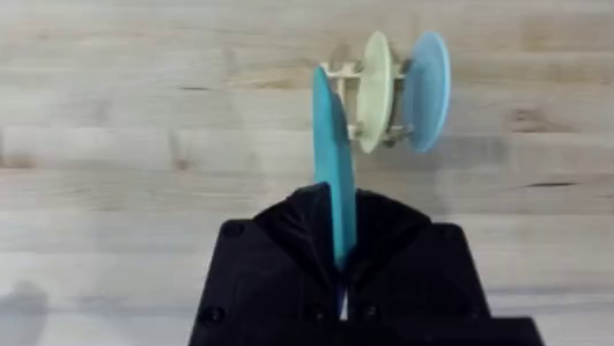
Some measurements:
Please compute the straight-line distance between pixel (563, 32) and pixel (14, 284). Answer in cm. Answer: The distance of pixel (563, 32) from pixel (14, 284) is about 66.5 cm.
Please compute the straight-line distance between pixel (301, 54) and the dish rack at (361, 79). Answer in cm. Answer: The distance of pixel (301, 54) from the dish rack at (361, 79) is about 7.5 cm.
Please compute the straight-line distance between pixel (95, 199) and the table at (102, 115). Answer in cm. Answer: The distance of pixel (95, 199) from the table at (102, 115) is about 9.3 cm.
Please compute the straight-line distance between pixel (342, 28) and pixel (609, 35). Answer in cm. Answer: The distance of pixel (342, 28) from pixel (609, 35) is about 30.1 cm.
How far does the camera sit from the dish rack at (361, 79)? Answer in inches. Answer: In this image, the depth of the dish rack at (361, 79) is roughly 17.5 in.
